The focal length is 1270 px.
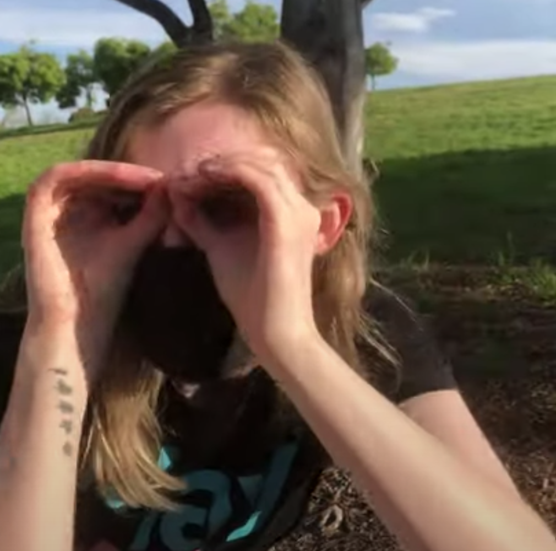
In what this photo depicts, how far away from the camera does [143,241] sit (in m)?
1.71

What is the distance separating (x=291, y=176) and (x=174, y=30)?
349 cm

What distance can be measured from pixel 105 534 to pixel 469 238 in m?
5.66

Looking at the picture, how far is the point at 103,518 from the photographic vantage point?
6.29 feet

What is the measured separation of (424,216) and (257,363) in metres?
6.59

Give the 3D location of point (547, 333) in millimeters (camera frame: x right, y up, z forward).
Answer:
(1021, -220, 4828)

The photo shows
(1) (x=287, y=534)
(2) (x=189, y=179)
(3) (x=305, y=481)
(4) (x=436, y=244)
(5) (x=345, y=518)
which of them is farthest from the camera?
(4) (x=436, y=244)

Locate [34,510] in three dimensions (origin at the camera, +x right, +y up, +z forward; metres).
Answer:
(-0.31, -0.30, 1.63)

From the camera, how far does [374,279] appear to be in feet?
8.20

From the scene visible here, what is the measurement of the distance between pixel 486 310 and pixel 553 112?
28.2ft

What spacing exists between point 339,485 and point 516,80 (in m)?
15.0

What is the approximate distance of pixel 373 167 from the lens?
2770 millimetres

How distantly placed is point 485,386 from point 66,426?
116 inches

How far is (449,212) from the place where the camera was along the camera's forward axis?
849 centimetres

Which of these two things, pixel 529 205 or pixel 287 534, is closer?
pixel 287 534

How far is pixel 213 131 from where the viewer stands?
173 cm

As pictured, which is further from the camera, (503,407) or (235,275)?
(503,407)

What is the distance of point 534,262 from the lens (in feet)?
20.2

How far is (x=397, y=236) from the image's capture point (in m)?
7.66

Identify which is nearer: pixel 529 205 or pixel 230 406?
pixel 230 406

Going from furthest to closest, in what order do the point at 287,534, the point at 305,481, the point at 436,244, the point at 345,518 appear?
1. the point at 436,244
2. the point at 345,518
3. the point at 287,534
4. the point at 305,481

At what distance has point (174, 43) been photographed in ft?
14.3

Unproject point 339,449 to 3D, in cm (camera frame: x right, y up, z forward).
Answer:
(8, -22, 162)
